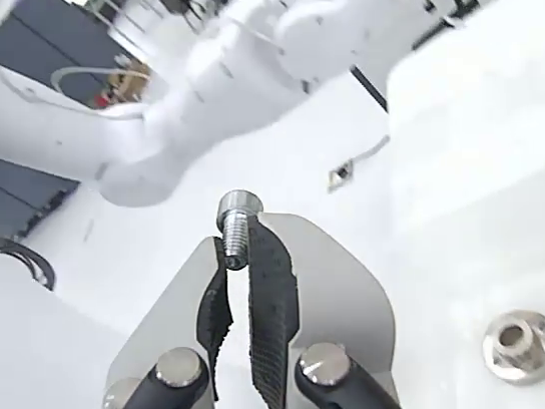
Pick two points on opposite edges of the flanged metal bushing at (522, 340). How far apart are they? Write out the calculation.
True size ≈ 5.3 cm
Edge pixels: (522, 311), (522, 385)
Size in the image = 385 − 311 = 74 px
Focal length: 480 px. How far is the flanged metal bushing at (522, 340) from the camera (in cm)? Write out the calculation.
Depth = focal length × true size / size in the image = 480 × 5.3 / 74 = 34.4 cm
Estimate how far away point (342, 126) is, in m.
2.023
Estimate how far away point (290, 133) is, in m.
2.385
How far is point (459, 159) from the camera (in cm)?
50.6
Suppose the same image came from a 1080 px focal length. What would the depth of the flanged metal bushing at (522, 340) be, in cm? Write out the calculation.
Depth = focal length × true size / size in the image = 1080 × 5.3 / 74 = 77.4 cm
